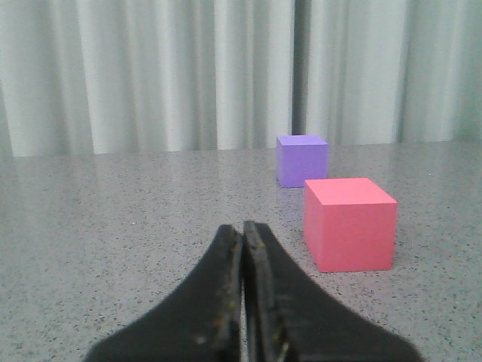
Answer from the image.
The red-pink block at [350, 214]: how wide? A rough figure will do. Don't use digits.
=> Eight centimetres.
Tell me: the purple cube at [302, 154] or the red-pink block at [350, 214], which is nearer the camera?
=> The red-pink block.
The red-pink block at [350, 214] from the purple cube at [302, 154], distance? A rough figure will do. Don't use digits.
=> Twenty-one centimetres.
